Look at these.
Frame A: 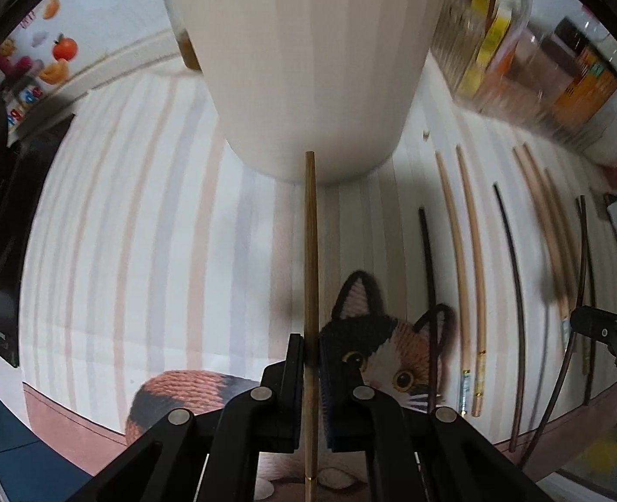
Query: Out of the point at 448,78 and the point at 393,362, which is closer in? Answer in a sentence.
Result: Of the point at 448,78 and the point at 393,362, the lower depth value goes to the point at 393,362.
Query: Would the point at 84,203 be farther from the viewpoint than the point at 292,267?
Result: Yes
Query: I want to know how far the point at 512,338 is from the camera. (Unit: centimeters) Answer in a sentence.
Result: The distance between the lens and the point at 512,338 is 16.0 centimetres.
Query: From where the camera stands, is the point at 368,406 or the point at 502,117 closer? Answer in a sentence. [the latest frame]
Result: Comparing the point at 368,406 with the point at 502,117, the nearer to the camera is the point at 368,406.
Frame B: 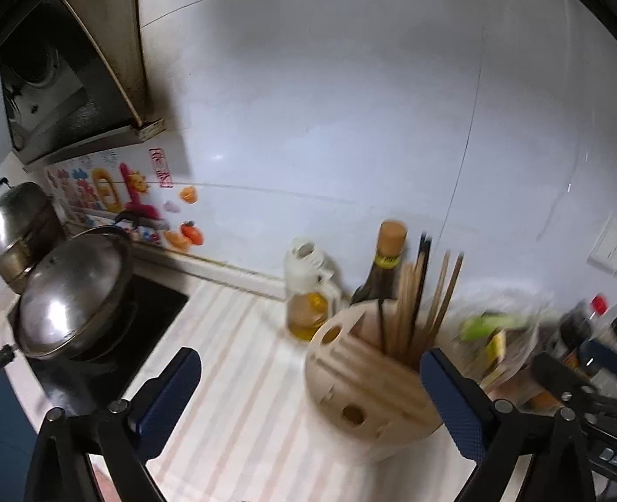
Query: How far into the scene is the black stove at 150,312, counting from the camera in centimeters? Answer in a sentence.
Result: Along the camera's viewing axis, the black stove at 150,312 is 47.1 centimetres out.
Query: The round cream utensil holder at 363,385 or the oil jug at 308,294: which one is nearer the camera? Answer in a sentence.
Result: Comparing the round cream utensil holder at 363,385 and the oil jug at 308,294, the smaller distance from the camera belongs to the round cream utensil holder.
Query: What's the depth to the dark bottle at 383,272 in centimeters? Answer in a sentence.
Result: The camera is separated from the dark bottle at 383,272 by 31.3 centimetres.
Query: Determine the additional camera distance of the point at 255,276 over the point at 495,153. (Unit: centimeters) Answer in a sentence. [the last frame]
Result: The point at 255,276 is more remote from the camera than the point at 495,153 by 27.1 centimetres.
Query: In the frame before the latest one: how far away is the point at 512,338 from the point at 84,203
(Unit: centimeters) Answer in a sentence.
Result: The 3D distance between the point at 84,203 and the point at 512,338 comes to 42.7 centimetres.
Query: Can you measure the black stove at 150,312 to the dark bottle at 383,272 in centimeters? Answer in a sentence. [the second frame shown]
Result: In the real scene, the black stove at 150,312 and the dark bottle at 383,272 are separated by 45.4 centimetres, point to point.
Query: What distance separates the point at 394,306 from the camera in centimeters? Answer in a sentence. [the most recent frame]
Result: In camera coordinates, the point at 394,306 has a depth of 24.8 centimetres.
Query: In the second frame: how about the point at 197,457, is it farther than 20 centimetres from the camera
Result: Yes
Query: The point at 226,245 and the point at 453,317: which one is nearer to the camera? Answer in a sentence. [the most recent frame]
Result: Between the point at 453,317 and the point at 226,245, the nearer to the camera turns out to be the point at 453,317.
